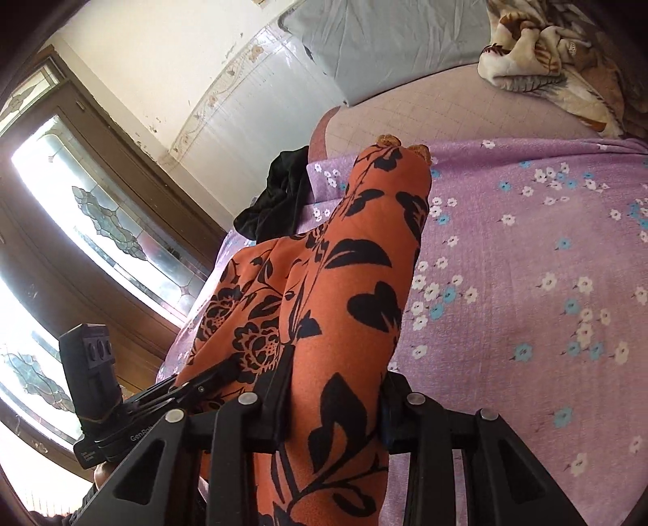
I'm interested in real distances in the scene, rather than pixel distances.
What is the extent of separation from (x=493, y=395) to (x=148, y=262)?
4.424 ft

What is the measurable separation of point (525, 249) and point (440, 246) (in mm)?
134

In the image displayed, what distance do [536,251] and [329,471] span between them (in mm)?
344

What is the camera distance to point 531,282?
23.1 centimetres

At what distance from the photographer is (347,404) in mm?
76

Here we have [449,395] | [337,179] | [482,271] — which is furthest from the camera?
[337,179]

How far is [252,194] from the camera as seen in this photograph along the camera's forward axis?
1183mm

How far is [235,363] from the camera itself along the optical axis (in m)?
0.190

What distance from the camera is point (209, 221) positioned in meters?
1.245

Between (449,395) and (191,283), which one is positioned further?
(191,283)

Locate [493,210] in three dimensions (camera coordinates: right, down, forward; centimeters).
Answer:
(26.5, -11.9, 32.5)

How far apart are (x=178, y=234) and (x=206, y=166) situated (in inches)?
15.22

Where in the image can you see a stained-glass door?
(101, 215)

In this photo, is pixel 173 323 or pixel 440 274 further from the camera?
pixel 173 323

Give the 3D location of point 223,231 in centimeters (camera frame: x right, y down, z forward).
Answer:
(-59.9, -30.4, 131.0)

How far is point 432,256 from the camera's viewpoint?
0.354m

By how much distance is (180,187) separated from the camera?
1.095 meters

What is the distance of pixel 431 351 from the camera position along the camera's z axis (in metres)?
0.270
